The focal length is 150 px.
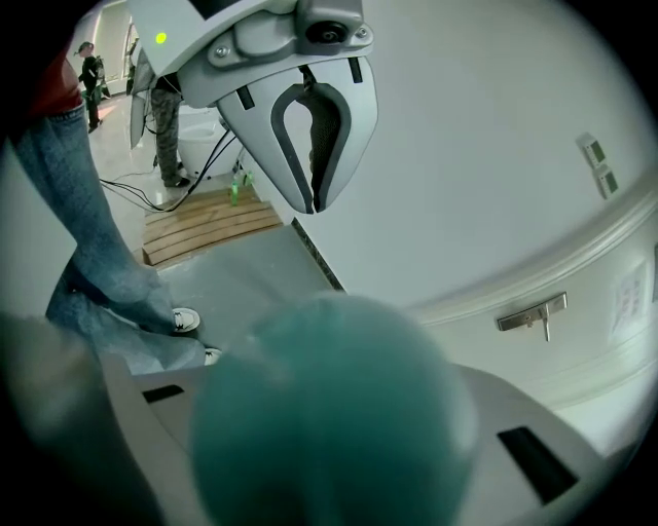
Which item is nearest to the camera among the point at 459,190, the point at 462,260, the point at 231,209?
the point at 459,190

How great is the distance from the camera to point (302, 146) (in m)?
0.933

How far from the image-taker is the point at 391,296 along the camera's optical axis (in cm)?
95.1

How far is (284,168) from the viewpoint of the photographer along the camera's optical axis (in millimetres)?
109

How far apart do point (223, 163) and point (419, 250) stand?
223.8cm

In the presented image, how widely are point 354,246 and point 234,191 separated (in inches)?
48.44

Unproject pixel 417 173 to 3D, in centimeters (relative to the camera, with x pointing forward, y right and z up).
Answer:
(59.7, 39.6, 40.9)

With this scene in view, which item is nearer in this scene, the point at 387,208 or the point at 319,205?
the point at 319,205

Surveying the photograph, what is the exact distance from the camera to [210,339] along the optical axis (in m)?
0.689

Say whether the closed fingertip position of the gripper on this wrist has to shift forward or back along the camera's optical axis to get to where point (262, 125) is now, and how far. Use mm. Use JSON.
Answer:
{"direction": "back", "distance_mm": 23}

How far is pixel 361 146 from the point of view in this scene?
0.369 ft

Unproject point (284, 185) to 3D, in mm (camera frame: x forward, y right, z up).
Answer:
(117, -38, 64)

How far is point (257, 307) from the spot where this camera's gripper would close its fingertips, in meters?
0.952

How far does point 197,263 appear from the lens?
2.720ft

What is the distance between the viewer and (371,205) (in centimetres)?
82.0

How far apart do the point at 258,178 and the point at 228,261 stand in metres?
1.079

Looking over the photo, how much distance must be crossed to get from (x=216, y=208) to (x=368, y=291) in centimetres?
150.7

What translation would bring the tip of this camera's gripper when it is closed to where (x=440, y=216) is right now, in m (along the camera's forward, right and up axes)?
(0.502, 0.507, 0.266)

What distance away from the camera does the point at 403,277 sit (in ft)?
2.788

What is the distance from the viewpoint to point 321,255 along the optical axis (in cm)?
125.0

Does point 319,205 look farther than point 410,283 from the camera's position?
No

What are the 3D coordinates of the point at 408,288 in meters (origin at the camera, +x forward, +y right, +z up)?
(0.848, 0.455, -0.148)

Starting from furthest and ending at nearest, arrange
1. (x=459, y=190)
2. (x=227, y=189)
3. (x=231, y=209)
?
(x=227, y=189) > (x=231, y=209) > (x=459, y=190)

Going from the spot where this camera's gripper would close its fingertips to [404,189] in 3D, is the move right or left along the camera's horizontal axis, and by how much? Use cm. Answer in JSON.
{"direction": "right", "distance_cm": 36.3}

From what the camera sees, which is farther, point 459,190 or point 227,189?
point 227,189

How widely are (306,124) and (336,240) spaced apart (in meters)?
0.838

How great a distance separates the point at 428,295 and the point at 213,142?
2.330 m
